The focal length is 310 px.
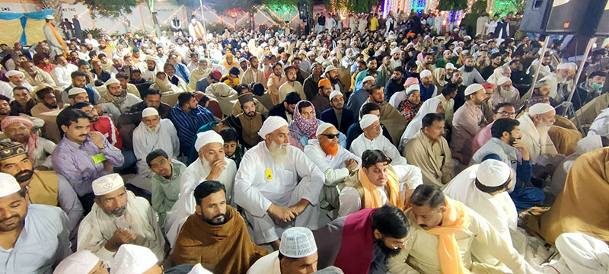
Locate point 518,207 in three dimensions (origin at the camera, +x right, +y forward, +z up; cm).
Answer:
(208, 300, -68)

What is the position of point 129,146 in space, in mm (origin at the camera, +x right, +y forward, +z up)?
(-2236, 3955, -122)

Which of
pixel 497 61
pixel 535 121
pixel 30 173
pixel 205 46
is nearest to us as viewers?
pixel 30 173

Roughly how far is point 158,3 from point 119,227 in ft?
81.0

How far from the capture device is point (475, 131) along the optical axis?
3.98 m

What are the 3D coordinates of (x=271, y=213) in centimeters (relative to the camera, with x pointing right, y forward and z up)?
(-26, 247, -61)

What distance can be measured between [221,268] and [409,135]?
8.89ft

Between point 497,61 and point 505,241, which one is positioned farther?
point 497,61

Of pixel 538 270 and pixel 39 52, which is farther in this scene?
pixel 39 52

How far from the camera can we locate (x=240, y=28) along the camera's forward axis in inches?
998

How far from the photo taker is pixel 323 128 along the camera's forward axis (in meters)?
2.97

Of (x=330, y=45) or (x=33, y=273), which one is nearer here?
(x=33, y=273)

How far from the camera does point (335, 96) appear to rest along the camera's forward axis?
13.8ft

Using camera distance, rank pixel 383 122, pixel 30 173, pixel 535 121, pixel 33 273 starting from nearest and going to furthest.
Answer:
pixel 33 273 < pixel 30 173 < pixel 535 121 < pixel 383 122

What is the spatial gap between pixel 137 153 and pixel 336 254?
282 centimetres

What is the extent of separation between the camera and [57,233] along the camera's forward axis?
2.13 m

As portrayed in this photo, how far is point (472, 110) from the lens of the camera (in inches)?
161

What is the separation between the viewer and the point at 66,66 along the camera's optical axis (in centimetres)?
716

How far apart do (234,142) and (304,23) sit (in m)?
18.0

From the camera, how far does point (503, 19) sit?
1131cm

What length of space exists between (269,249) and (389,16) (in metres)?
15.2

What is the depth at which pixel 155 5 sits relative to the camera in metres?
22.1

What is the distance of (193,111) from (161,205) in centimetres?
158
